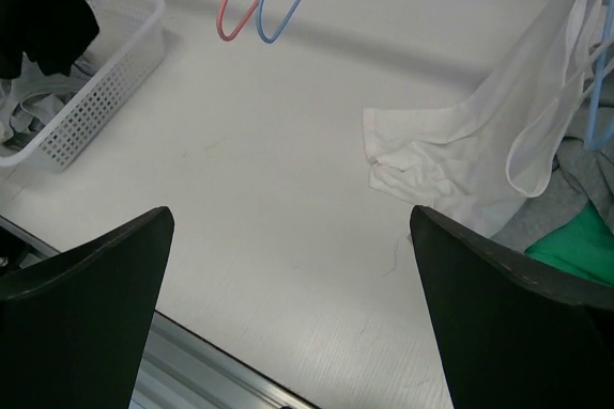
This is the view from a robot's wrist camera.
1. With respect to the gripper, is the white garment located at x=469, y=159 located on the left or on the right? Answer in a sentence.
To grasp the white garment located at x=469, y=159, the jaws have to slide right.
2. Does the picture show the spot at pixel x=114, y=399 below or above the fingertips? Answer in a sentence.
The spot at pixel x=114, y=399 appears below the fingertips in the picture.
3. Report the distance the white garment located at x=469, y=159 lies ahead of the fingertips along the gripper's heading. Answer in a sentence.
Measured along the approach axis, the fingertips are short of the white garment located at x=469, y=159 by 10.3 in.
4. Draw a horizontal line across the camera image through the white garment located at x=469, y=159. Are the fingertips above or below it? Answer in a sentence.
In the camera image, the fingertips are below the white garment located at x=469, y=159.
